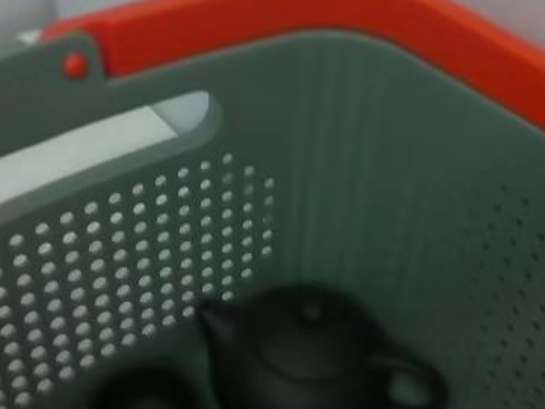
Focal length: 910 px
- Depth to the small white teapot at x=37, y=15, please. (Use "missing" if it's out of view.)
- missing
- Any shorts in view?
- No
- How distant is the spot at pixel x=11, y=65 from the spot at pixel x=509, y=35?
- 17.3 cm
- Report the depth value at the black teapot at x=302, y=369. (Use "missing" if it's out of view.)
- 39.7 cm
